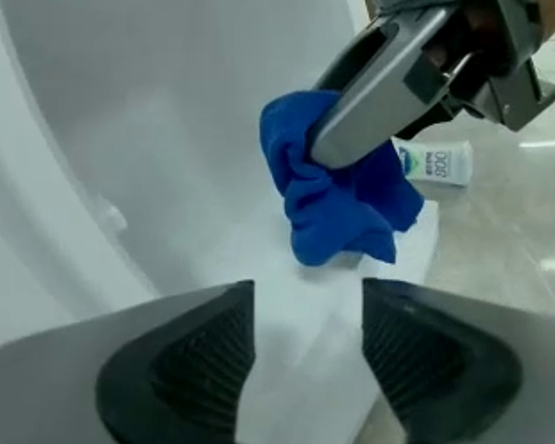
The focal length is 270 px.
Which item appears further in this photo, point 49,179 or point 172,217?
point 172,217

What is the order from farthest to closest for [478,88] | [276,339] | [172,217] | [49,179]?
1. [172,217]
2. [276,339]
3. [478,88]
4. [49,179]

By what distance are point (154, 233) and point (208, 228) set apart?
0.207ft

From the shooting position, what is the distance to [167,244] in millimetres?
274

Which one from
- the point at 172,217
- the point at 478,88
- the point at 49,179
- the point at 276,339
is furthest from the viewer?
the point at 172,217

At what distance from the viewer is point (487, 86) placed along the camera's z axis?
0.115 meters

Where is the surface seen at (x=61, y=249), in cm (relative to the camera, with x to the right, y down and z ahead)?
(-6.3, 1.1, 7.0)

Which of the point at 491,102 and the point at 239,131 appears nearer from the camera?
the point at 491,102

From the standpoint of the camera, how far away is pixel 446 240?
297mm

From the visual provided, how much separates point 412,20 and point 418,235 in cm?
21.5

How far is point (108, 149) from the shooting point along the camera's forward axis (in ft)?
0.711

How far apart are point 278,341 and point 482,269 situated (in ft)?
0.725

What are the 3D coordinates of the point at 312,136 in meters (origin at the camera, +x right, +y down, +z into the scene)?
(0.017, -0.041, 0.127)

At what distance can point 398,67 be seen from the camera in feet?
0.316

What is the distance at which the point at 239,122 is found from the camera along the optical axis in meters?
0.298

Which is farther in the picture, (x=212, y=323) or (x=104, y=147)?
(x=104, y=147)

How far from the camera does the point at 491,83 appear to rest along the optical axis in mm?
113

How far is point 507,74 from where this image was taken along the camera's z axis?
0.302 feet

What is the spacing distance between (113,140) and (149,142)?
0.035 metres

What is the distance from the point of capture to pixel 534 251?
0.752 ft

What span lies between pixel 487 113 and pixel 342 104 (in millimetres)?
98

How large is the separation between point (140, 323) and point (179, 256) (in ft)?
0.703

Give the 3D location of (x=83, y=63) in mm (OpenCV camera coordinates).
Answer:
(-173, -125, 180)
